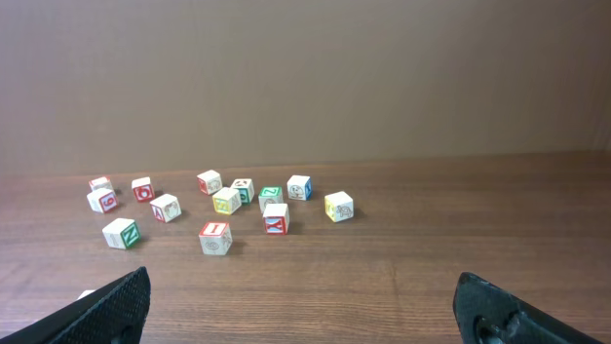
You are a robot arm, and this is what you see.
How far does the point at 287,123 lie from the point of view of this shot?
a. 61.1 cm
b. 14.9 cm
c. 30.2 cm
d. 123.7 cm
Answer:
a
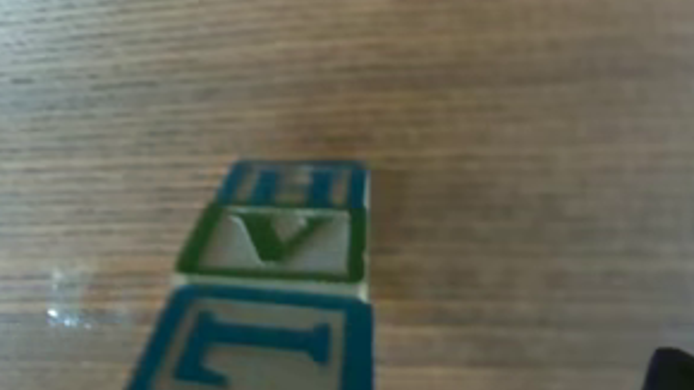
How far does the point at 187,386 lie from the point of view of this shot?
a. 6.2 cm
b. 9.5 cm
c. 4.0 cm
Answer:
b
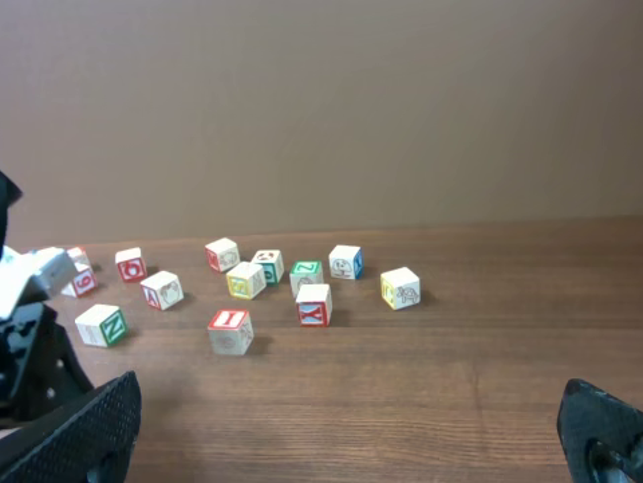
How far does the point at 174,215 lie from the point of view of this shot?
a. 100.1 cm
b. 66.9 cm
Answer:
b
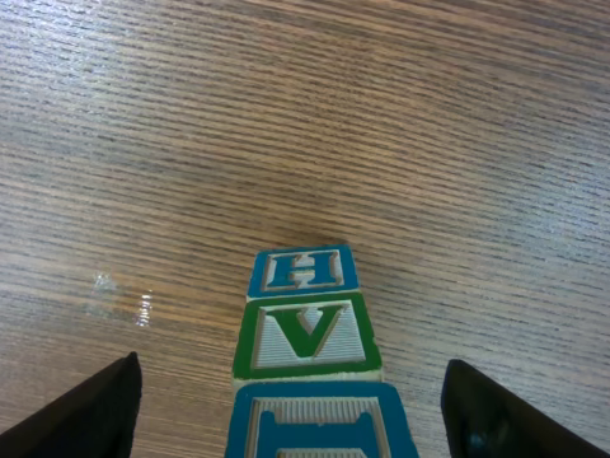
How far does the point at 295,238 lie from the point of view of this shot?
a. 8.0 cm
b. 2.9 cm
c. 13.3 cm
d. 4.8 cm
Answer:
c
